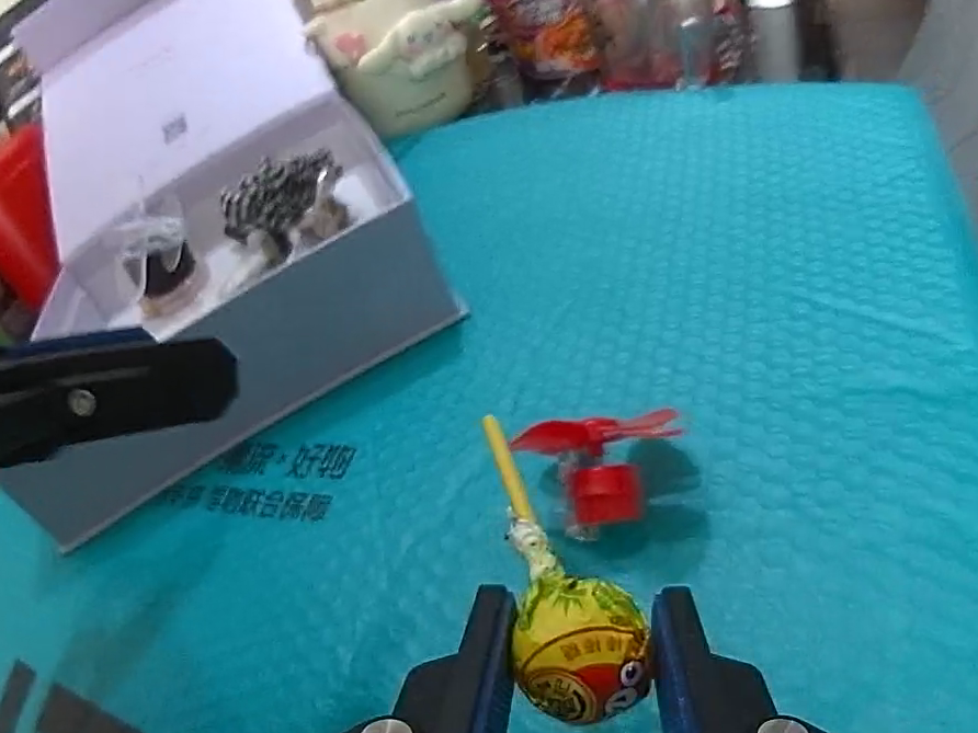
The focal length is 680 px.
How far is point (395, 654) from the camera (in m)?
0.175
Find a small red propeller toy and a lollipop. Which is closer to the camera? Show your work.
Small red propeller toy: at (601, 489), depth ≈ 17.6 cm
Lollipop: at (577, 631), depth ≈ 10.4 cm
Comparison: 10.4 < 17.6
Closer to the camera: lollipop
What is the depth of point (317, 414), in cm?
25.3
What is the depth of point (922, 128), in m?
0.257
